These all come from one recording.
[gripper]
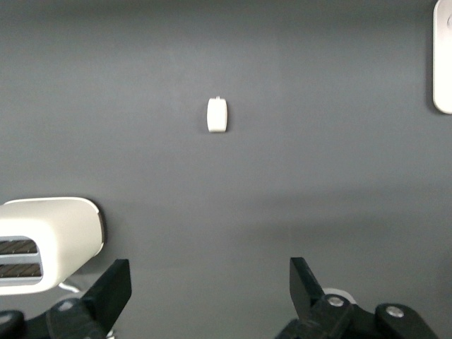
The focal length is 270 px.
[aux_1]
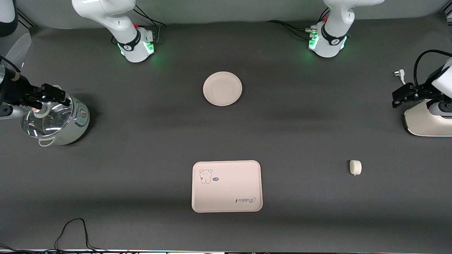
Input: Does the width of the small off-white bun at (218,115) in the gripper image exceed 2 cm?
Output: yep
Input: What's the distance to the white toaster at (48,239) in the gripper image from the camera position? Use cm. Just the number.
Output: 43.6
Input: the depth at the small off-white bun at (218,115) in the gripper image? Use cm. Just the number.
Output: 52.9
